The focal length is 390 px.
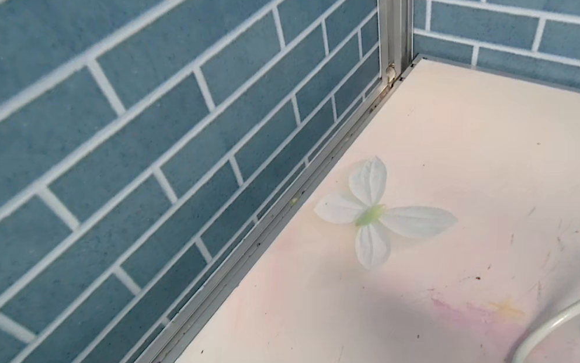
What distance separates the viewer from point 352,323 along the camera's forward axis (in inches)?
10.92

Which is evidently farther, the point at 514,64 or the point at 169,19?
the point at 514,64

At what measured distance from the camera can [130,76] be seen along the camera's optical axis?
0.27 meters

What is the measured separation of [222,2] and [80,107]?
123mm

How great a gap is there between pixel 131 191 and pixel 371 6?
338 millimetres

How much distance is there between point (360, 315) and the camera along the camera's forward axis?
0.28 meters

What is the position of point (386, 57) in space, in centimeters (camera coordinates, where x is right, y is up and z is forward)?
(12.8, 14.9, 51.6)

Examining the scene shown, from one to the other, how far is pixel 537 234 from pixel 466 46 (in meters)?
0.26

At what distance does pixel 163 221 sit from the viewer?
0.32m

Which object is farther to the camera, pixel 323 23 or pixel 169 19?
pixel 323 23

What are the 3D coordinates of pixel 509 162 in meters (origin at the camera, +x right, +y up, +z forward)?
(0.199, 0.015, 0.341)

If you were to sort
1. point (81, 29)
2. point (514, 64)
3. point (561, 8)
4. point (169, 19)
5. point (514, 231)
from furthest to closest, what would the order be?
point (514, 64)
point (561, 8)
point (514, 231)
point (169, 19)
point (81, 29)

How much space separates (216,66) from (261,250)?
0.481 ft

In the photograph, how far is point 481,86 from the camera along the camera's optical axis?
41.7 cm

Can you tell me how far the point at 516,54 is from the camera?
1.433 feet

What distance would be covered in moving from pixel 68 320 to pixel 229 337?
0.364 feet

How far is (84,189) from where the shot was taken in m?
0.26

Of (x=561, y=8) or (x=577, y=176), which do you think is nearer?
(x=577, y=176)

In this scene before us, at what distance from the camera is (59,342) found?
285 mm

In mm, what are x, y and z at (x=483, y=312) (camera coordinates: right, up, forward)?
(136, -86, 259)

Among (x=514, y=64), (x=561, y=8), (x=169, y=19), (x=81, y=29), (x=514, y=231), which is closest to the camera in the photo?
(x=81, y=29)

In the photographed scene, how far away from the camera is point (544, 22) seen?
398mm
